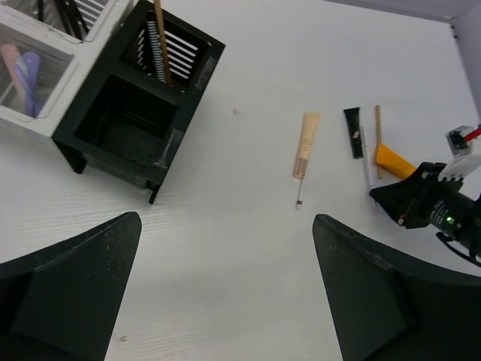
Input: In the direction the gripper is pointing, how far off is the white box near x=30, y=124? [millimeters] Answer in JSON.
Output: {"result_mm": 123}
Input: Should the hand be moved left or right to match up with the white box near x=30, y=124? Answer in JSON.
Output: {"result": "left"}
